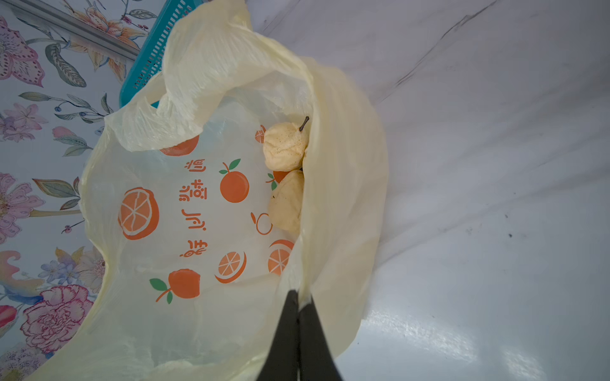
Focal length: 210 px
* **range to the surface at (520, 52):** 22 centimeters.
* **camera range to the surface at (83, 130):** 62 centimeters.
* **sensor-to-surface at (511, 79) distance:** 22 centimeters.
* **farthest of the surface at (251, 184) and the surface at (163, 242):** The surface at (251, 184).
